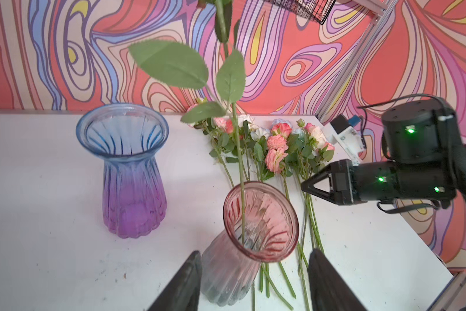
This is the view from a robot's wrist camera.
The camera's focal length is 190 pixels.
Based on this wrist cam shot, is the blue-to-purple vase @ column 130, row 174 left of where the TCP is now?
Yes

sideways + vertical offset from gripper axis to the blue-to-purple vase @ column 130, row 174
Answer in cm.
It's 16.8 cm left and 5.9 cm down.

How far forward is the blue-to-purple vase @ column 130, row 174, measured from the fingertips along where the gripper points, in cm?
The blue-to-purple vase @ column 130, row 174: 16.9 cm.

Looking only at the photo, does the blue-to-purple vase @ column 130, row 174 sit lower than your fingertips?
No.

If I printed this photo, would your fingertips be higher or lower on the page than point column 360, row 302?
In the photo, the fingertips appear higher than point column 360, row 302.

